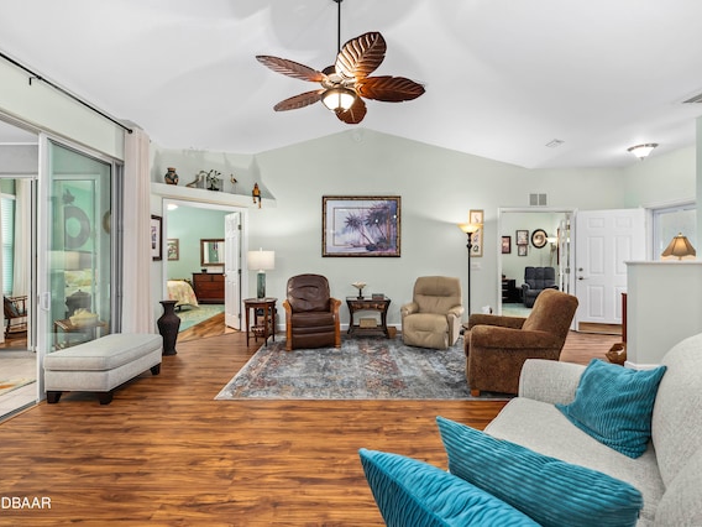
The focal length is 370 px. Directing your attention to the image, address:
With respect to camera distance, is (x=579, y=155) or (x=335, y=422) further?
(x=579, y=155)

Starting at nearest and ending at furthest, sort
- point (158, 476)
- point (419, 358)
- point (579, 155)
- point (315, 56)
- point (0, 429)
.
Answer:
point (158, 476) < point (0, 429) < point (315, 56) < point (419, 358) < point (579, 155)

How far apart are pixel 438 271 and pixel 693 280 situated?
3.00 meters

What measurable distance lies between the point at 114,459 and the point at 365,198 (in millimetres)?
4626

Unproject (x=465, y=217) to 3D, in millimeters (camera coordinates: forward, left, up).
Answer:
(5976, -1832, 743)

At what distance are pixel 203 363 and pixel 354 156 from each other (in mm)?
3758

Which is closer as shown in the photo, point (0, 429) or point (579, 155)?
point (0, 429)

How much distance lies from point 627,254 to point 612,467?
547 cm

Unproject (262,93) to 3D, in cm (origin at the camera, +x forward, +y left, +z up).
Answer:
(420, 100, 193)

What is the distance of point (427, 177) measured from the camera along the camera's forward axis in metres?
5.96

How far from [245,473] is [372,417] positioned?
1028 mm

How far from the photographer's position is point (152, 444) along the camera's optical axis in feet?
7.72

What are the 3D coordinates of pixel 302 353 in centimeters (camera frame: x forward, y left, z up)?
(461, 61, -111)

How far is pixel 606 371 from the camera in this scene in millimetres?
1634

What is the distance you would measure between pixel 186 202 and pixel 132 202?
3.77ft

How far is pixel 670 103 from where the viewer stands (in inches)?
147

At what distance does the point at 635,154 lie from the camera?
490cm

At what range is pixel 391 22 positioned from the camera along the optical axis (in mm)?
3060

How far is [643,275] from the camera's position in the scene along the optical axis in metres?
3.91

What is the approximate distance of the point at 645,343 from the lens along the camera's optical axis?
3.88 meters

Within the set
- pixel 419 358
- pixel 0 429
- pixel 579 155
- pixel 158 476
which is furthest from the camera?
pixel 579 155

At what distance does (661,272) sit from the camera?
3.88 m

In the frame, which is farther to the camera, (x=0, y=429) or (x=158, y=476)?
(x=0, y=429)
